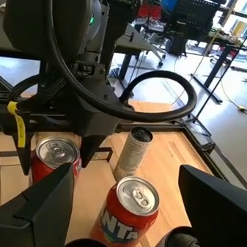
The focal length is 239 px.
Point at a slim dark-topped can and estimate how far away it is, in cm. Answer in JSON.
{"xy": [135, 149], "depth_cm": 56.2}
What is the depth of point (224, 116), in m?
3.096
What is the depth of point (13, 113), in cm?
22.4
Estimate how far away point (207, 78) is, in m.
3.543
